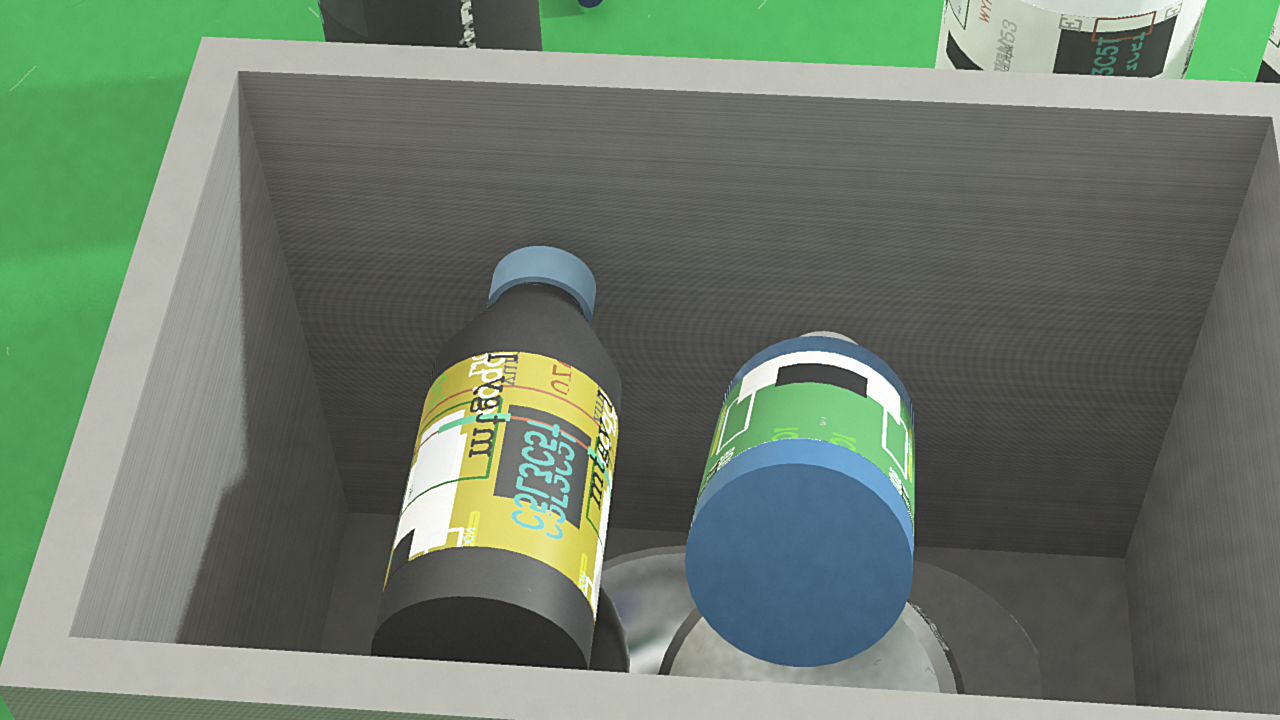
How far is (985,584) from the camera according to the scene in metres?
0.672

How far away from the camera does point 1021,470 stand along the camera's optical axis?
0.641 m

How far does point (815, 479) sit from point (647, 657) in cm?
20.6

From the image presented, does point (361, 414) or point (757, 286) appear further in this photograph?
point (361, 414)

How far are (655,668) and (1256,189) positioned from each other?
0.255 meters

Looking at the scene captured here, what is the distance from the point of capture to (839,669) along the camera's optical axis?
525mm

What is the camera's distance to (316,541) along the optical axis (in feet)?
2.124

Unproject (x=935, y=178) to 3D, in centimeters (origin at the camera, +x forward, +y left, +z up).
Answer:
(53.5, -8.2, 5.0)

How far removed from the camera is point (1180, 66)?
664 millimetres

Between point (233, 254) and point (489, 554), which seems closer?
point (489, 554)

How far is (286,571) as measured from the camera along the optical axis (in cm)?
60.8

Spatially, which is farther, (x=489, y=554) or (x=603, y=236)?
(x=603, y=236)

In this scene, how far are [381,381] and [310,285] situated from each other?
0.050 m

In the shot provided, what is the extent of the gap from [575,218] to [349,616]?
18.8 centimetres

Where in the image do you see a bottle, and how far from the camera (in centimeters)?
(509, 481), 47.0 centimeters

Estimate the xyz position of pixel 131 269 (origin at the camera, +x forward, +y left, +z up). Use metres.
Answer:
(0.482, 0.126, 0.022)

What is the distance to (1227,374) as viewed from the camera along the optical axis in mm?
540

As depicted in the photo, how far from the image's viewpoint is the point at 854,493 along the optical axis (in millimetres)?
463
